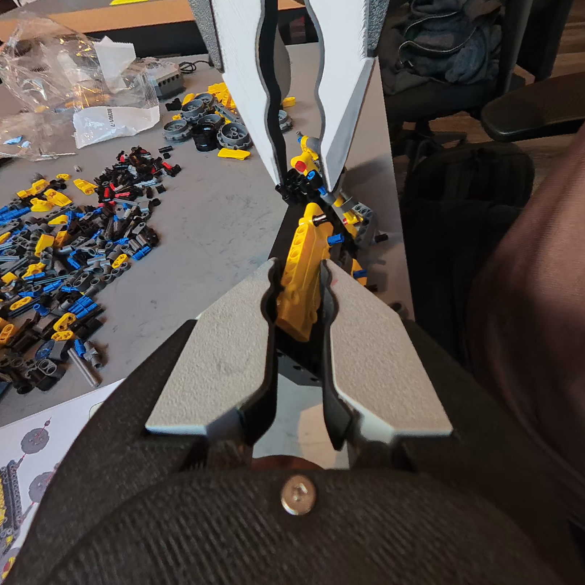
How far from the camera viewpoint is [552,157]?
1253 millimetres

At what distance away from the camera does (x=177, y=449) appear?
6.1 centimetres

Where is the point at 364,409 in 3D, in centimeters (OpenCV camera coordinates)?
(1.7, 2.7, 6.7)

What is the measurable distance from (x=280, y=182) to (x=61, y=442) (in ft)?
0.648

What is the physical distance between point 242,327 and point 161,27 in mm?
738

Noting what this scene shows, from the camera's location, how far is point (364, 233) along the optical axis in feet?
0.671

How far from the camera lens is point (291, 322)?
0.126 meters

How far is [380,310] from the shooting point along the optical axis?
98 mm

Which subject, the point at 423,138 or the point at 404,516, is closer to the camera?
the point at 404,516

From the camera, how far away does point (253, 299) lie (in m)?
0.104

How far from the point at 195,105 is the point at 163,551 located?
1.510ft

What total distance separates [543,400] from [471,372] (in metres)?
0.082

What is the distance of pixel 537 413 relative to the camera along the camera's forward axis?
19.5 centimetres

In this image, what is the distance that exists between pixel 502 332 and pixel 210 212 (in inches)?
10.71

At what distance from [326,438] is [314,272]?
3.53 inches

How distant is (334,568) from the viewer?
42 millimetres

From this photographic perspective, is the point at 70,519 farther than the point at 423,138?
No

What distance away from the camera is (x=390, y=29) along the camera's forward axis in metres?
0.870

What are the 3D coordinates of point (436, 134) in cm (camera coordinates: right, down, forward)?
(61.9, -67.5, 121.5)

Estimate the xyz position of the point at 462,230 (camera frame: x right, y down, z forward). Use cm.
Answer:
(20.2, -7.4, 33.6)
